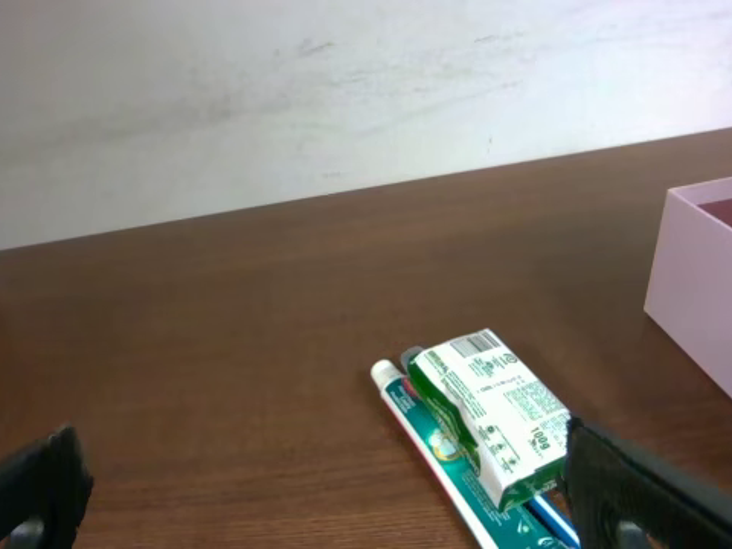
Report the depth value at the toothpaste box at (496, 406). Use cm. 24.5
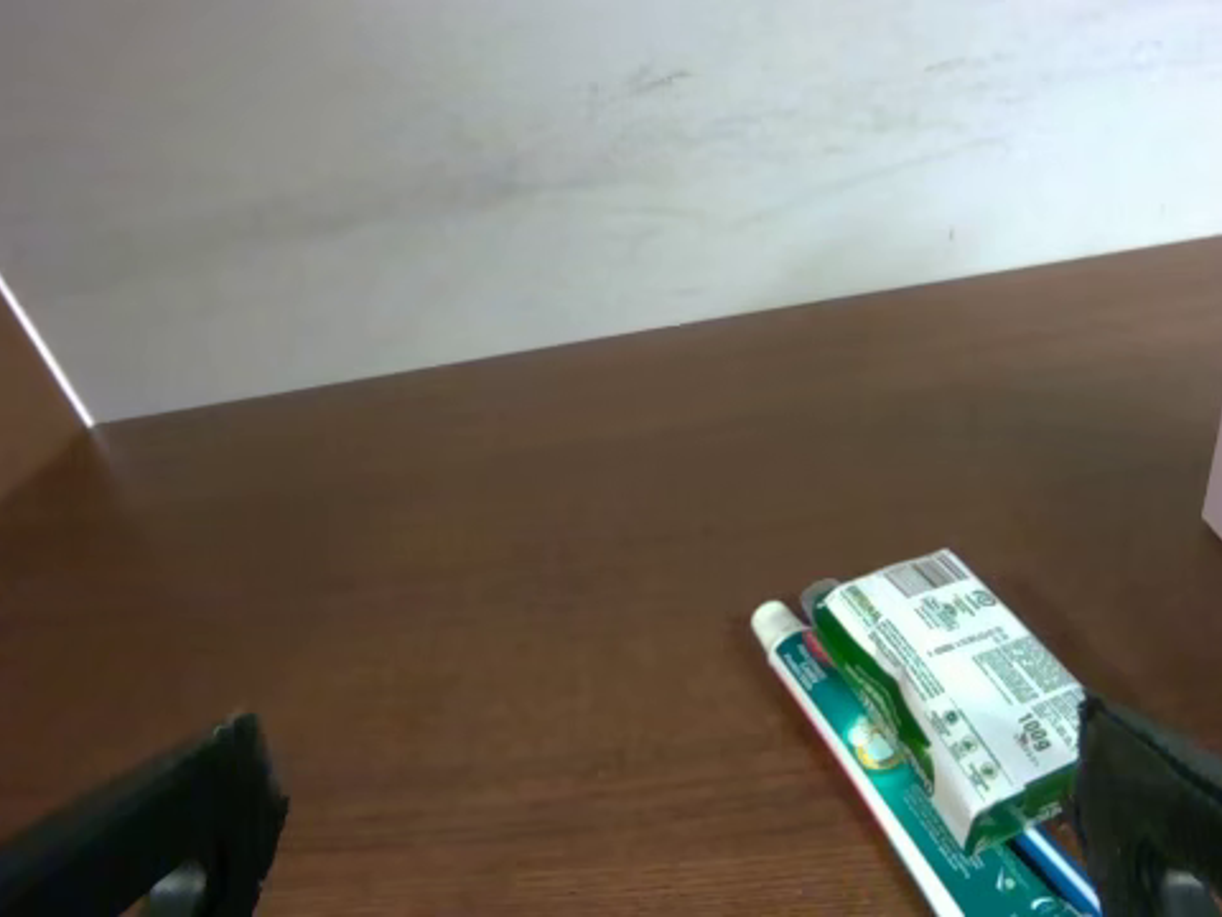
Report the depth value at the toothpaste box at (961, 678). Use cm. 24.5
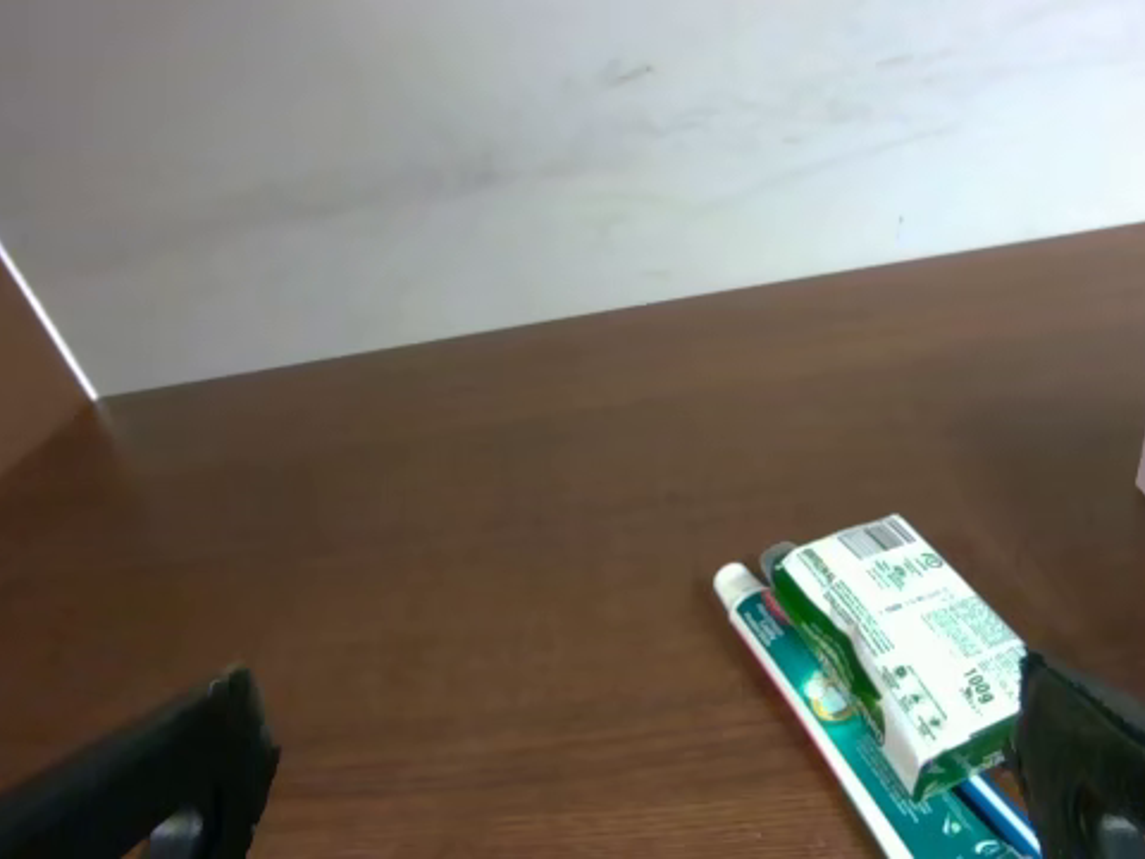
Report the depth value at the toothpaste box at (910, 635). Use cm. 24.5
